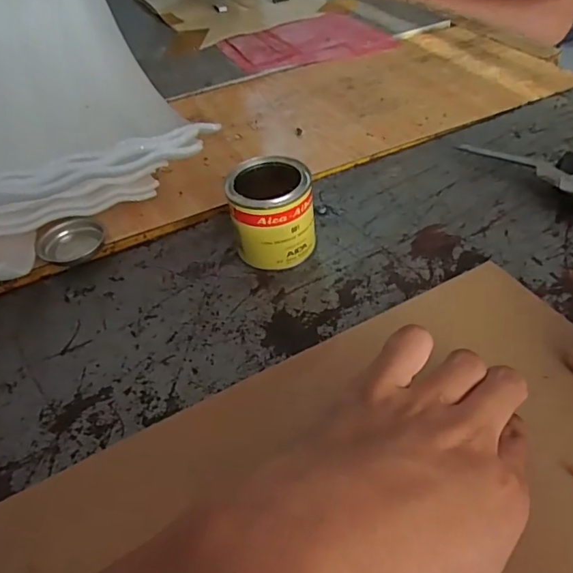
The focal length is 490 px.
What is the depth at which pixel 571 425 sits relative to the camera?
0.239 m

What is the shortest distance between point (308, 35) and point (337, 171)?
342 millimetres

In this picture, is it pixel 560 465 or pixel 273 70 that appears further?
pixel 273 70

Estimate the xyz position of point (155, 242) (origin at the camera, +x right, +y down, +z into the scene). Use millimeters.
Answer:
(-100, -33, 378)

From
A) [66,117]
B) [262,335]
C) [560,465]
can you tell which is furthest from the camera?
[66,117]

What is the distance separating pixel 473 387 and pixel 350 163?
0.899 feet

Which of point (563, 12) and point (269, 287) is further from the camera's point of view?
point (563, 12)

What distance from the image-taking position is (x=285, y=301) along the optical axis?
12.67 inches

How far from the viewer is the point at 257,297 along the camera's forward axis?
0.327 meters

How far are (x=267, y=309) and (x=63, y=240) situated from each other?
0.174 metres

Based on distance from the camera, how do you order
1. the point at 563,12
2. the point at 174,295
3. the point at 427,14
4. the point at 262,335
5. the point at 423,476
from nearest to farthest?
the point at 423,476, the point at 262,335, the point at 174,295, the point at 427,14, the point at 563,12

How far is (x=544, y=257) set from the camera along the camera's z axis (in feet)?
1.068

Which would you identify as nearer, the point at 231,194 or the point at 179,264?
the point at 231,194

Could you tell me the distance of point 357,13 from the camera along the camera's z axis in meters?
0.705

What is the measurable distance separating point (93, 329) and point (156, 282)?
52mm

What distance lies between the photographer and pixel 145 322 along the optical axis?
324 millimetres

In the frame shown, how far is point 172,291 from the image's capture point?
33.9 centimetres

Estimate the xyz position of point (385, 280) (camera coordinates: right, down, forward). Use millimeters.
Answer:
(65, -4, 327)

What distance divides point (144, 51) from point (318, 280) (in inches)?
19.97

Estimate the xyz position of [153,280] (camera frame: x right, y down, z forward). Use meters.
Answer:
(-0.094, -0.004, 0.349)

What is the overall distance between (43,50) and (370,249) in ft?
1.253

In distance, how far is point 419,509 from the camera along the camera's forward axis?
13.9cm

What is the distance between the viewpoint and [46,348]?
314mm
